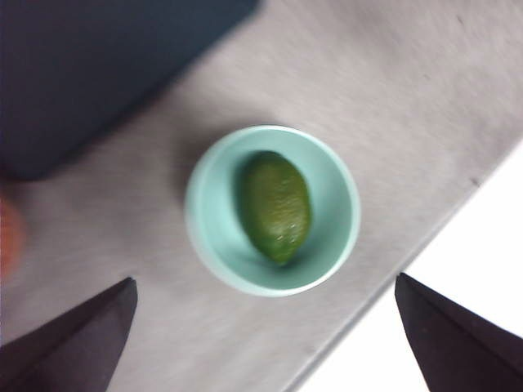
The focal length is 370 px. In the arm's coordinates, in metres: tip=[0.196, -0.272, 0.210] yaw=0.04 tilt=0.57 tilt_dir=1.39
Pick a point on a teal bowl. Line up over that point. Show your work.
Teal bowl: pixel (230, 247)
Where the gripper would land: (238, 277)
Offset right in the image ≈ -0.008 m
Offset up in the image ≈ 0.023 m
Image right, in the arm's axes = (cos(yaw), sin(yaw)) = (cos(0.04), sin(0.04)) = (0.999, 0.040)
Image up, in the arm's axes = (-sin(yaw), cos(yaw)) = (-0.040, 0.999)
Move = offset right × image right + offset up × image up = -0.008 × (0.999, 0.040) + 0.023 × (-0.040, 0.999) = (-0.009, 0.023) m
Target = tip + move = (0.196, -0.272) + (-0.009, 0.023) = (0.187, -0.249) m
Distance to move = √((-0.009)² + 0.023²) = 0.025 m
Lined up before the move (within 0.02 m)? 0.025 ≥ 0.02, so no
